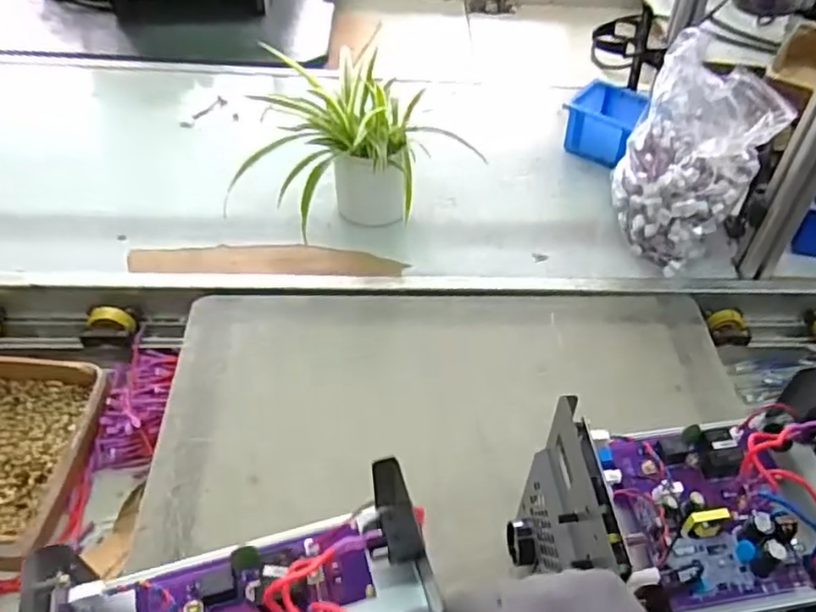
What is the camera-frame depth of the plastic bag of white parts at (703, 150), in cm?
79.3
